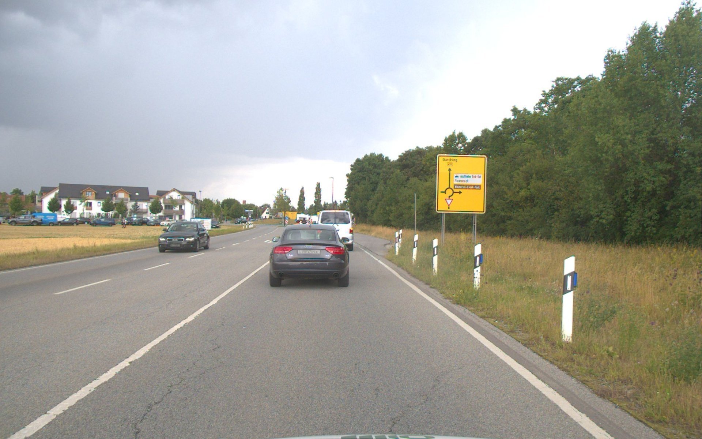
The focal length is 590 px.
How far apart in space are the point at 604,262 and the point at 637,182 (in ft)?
40.3

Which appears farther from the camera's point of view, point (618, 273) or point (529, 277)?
point (529, 277)

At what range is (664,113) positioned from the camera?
23.9m

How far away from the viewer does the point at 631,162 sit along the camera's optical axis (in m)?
24.3

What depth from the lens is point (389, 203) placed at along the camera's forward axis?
76.6m

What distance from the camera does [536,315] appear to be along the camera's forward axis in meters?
9.35

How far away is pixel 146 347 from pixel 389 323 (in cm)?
339

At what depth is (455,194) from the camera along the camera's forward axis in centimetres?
3132

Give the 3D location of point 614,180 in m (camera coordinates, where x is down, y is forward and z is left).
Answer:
(-1.62, 28.55, -12.46)

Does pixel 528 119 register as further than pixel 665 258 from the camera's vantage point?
Yes

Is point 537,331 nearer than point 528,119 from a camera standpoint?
Yes

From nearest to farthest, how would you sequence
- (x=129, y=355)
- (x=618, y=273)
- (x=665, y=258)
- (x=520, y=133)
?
1. (x=129, y=355)
2. (x=618, y=273)
3. (x=665, y=258)
4. (x=520, y=133)

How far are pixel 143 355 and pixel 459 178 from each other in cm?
2613

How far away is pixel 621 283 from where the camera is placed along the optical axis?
12.5 m

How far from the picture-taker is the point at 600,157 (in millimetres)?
25514

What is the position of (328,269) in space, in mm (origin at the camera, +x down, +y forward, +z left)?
(1102, 12646, 598)

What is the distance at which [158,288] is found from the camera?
1320 cm

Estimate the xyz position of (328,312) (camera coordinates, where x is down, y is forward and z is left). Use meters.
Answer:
(1.52, 9.80, 0.47)

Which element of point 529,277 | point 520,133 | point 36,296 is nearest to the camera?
point 36,296

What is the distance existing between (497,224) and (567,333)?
36.5 metres

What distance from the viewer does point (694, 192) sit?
19.7 m

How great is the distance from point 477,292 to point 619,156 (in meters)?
14.8

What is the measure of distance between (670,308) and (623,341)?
124 inches
